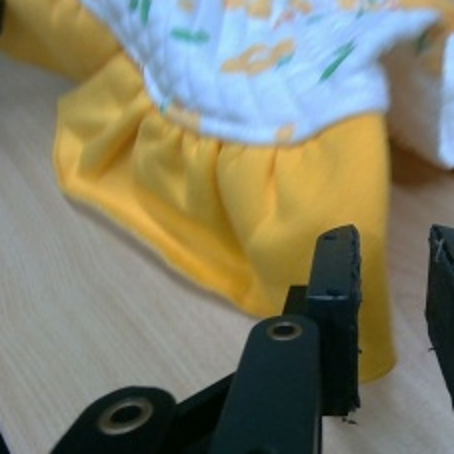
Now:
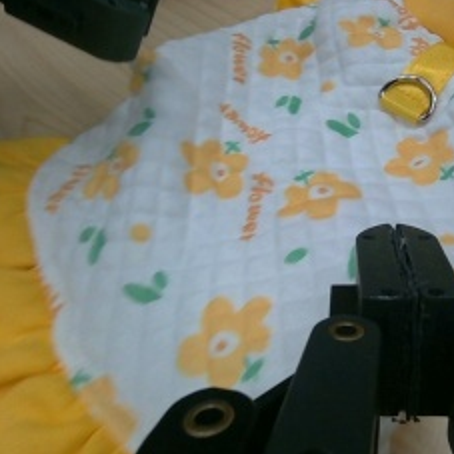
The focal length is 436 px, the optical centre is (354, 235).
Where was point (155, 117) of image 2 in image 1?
hidden
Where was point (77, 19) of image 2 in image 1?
moved
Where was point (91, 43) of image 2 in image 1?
moved
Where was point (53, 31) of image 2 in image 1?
moved
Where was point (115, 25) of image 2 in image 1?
moved
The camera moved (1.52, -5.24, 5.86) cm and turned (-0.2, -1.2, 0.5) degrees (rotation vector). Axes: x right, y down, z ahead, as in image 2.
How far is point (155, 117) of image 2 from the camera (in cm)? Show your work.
Match in image 1: hidden, so can't triangulate
Depth ~ 18.2 cm
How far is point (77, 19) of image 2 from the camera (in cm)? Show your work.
Match in image 1: it moved, so can't triangulate
Depth ~ 14.2 cm
